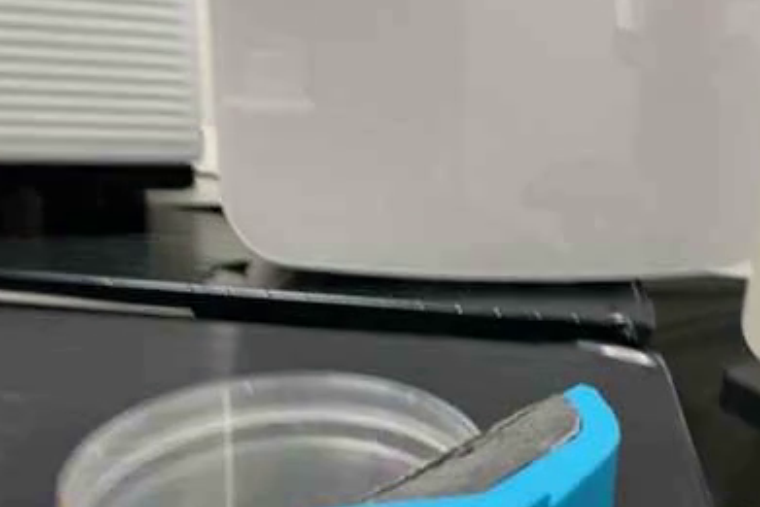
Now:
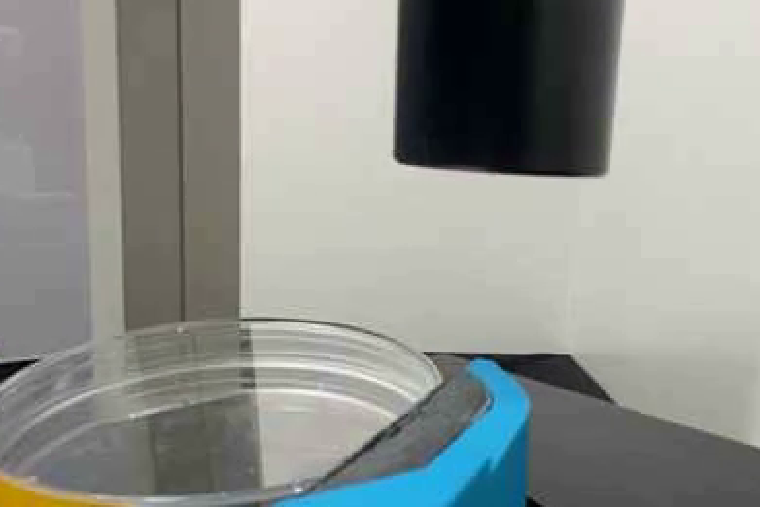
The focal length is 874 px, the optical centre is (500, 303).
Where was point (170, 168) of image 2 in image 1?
out of view
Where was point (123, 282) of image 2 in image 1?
out of view
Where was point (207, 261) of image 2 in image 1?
out of view
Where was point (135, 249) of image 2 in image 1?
out of view
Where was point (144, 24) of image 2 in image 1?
out of view
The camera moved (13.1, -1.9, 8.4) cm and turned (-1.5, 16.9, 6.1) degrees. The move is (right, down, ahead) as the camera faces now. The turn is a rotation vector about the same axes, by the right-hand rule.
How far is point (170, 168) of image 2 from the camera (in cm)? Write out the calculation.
Match in image 1: out of view, so can't triangulate
Estimated depth ≈ 28.2 cm
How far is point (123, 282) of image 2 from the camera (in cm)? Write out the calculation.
Match in image 1: out of view, so can't triangulate
Estimated depth ≈ 27.9 cm
